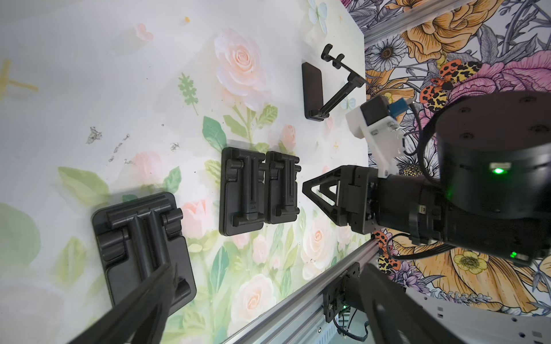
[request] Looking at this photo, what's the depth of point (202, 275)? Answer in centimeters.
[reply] 24.2 centimeters.
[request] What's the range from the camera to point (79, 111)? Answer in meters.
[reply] 0.169 meters.
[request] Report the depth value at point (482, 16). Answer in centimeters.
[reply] 55.2 centimeters.
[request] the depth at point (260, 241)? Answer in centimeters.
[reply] 31.5 centimeters.
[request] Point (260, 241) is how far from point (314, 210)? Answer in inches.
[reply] 6.6 inches.
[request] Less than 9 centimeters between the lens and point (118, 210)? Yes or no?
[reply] No.
